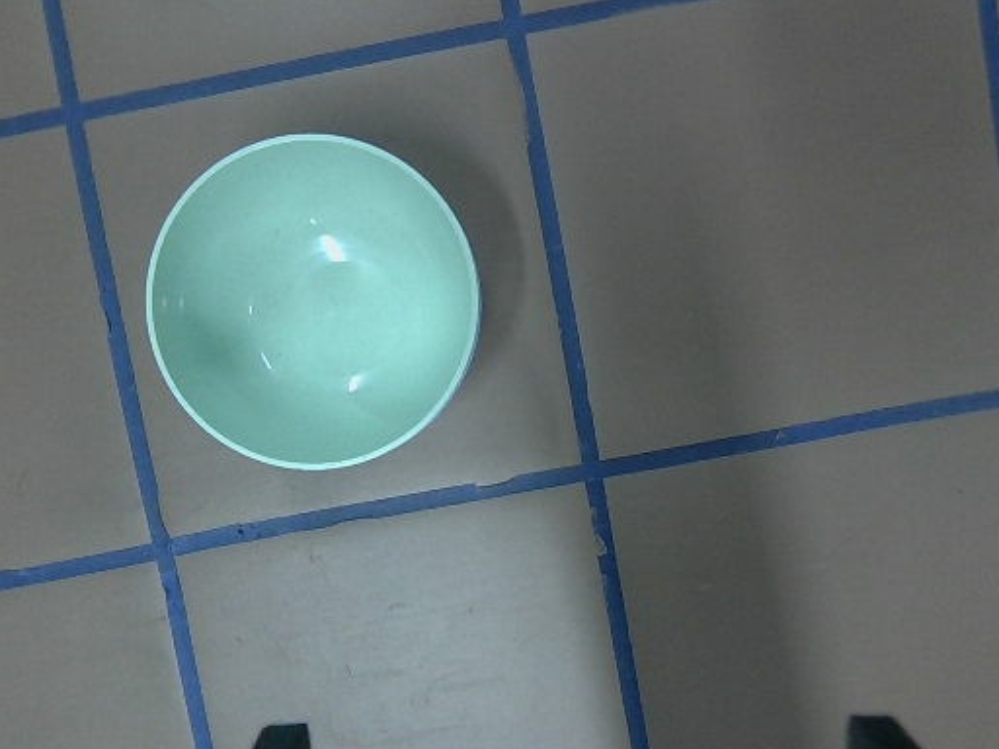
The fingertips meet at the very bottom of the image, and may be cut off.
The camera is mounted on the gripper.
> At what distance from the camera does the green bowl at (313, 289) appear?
474 millimeters.
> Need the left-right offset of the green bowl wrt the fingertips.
114 millimeters to the left.
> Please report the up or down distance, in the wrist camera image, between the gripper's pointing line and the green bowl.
89 millimeters up.
